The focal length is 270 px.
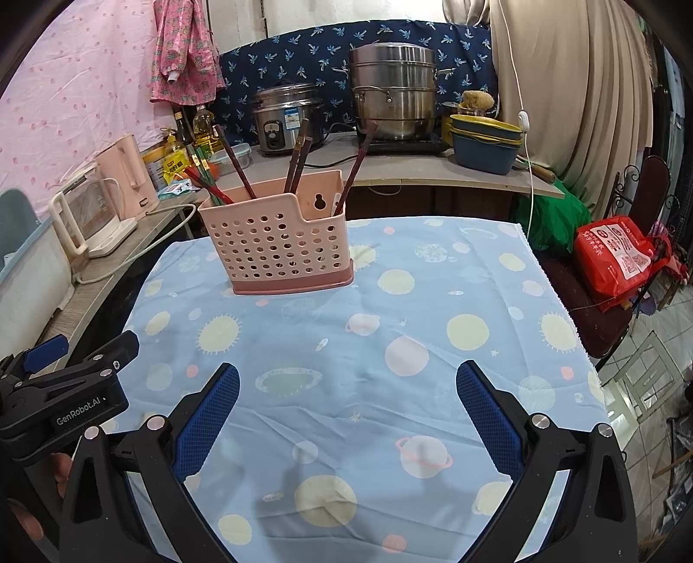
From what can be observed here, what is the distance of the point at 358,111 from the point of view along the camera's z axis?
27.82 inches

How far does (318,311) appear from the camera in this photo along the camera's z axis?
0.34 metres

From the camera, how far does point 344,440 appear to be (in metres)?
0.22

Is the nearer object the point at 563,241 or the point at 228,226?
the point at 228,226

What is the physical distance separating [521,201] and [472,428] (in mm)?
781

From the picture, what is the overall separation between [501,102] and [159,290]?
124.2cm

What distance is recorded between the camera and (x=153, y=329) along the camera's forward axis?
1.128 ft

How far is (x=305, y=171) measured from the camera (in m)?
0.68

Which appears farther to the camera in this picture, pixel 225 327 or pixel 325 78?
pixel 325 78

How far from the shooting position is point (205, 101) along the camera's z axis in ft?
2.66

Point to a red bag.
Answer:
(620,256)

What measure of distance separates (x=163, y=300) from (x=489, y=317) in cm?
50.9

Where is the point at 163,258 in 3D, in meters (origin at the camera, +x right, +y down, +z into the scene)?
(-0.406, -0.071, 0.485)

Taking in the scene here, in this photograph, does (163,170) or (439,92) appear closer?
(163,170)

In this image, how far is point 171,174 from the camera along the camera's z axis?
0.73m

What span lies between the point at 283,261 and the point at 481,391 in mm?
301

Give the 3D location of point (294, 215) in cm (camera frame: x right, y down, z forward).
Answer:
(-6.2, -8.7, 29.7)

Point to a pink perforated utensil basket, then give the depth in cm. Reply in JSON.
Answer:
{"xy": [277, 247], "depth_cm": 32.6}

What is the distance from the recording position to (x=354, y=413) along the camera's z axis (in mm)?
238
